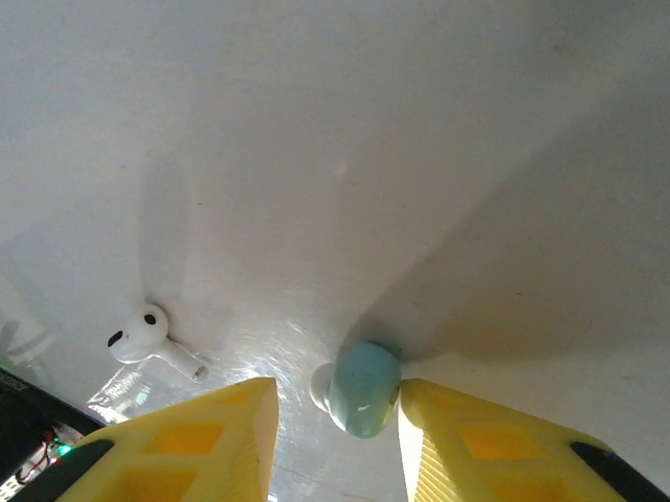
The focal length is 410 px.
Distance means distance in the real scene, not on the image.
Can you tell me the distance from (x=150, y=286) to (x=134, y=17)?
0.079 metres

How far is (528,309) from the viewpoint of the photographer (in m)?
0.068

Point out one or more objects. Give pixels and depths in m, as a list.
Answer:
- white stemmed earbud (148, 333): 0.127 m

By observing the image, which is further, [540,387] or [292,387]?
[292,387]

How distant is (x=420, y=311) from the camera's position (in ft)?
0.261

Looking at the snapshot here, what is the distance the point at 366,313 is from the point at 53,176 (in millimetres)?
96

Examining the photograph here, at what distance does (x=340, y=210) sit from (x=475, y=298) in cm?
2.8

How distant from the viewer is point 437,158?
60mm

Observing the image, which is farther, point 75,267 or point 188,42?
point 75,267

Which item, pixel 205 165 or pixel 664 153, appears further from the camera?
pixel 205 165

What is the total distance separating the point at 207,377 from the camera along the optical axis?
0.479 feet

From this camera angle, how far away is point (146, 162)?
0.300ft

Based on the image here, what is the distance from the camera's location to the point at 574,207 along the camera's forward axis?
0.181ft

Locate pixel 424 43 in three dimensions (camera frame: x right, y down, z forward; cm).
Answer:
(1.2, -2.6, 5.2)

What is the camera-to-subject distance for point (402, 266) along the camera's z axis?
75 millimetres

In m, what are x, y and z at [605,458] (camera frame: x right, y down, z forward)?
(0.039, 0.030, 0.059)

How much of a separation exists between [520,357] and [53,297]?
0.594ft

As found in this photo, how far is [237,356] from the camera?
0.126 metres
